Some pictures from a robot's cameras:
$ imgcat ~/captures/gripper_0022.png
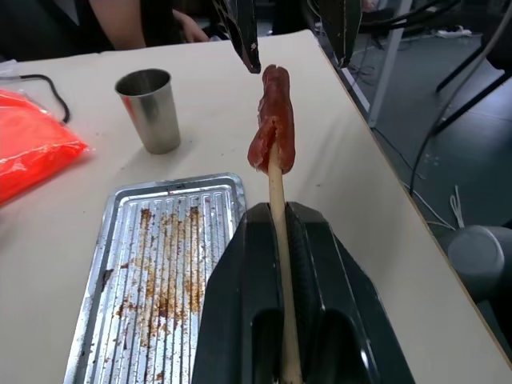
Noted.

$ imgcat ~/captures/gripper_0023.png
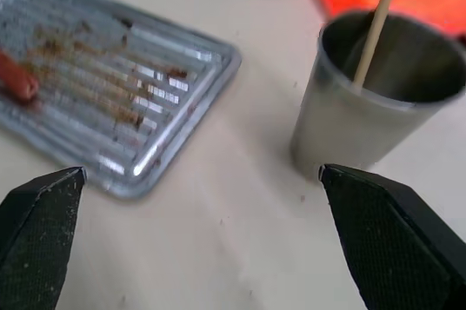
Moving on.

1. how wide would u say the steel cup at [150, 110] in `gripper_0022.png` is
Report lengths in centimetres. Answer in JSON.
{"result_cm": 5.1}
